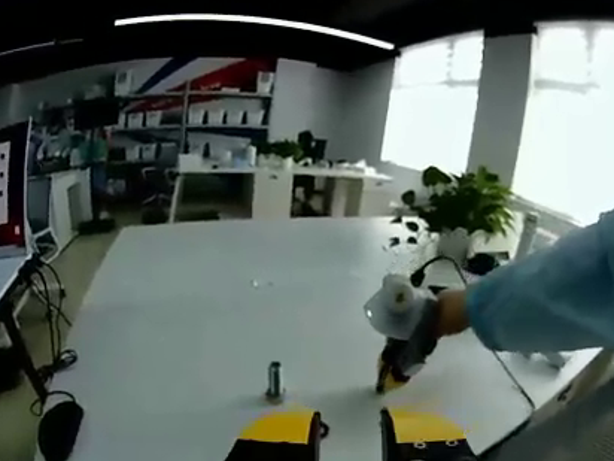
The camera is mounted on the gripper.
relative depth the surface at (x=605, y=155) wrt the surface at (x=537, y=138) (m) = -0.64
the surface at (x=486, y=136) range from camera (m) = 2.72
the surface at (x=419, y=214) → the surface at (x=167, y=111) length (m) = 4.72
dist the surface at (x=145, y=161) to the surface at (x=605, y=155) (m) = 5.58
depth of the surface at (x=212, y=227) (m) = 1.19
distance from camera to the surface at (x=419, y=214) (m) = 1.06
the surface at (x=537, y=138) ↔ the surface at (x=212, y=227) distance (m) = 2.70
